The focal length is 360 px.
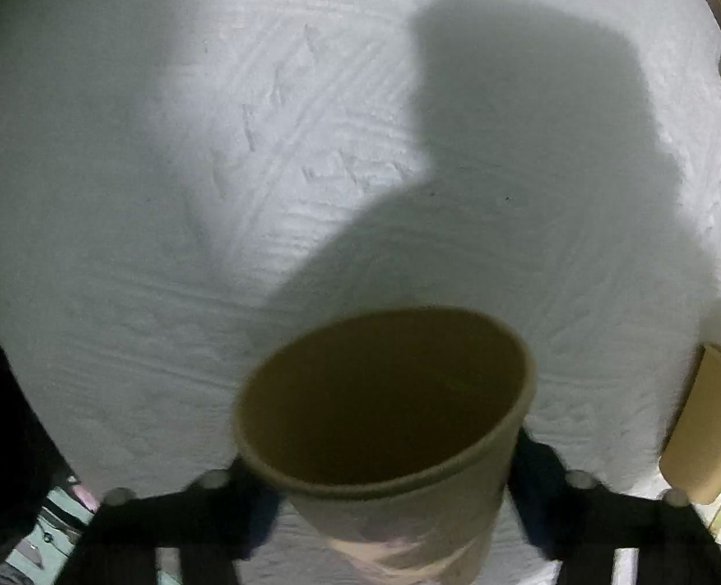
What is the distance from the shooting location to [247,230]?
4.19 inches

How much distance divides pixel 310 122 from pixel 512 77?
2.85 inches

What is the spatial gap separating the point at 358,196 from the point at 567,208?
0.076m

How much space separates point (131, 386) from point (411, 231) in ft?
0.386

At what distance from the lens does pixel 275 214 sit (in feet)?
0.349

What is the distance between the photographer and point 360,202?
10.8 centimetres

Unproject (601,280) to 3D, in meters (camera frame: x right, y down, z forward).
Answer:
(0.095, -0.006, 0.118)

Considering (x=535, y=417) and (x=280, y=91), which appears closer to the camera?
(x=280, y=91)

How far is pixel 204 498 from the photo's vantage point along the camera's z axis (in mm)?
67

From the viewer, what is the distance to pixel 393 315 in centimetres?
10.6

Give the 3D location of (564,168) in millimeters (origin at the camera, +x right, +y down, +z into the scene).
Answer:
(73, -47, 109)

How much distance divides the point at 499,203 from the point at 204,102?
0.341ft

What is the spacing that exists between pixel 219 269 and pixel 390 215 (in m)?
0.057

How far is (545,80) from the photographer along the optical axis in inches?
4.02

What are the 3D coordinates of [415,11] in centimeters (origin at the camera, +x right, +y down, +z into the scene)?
(1.6, -9.9, 9.5)

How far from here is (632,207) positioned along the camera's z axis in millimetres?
113

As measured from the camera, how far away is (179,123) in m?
0.097

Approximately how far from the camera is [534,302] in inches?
4.63

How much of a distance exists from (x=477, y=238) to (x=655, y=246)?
3.63 inches

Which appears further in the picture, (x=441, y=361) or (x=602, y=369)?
(x=602, y=369)
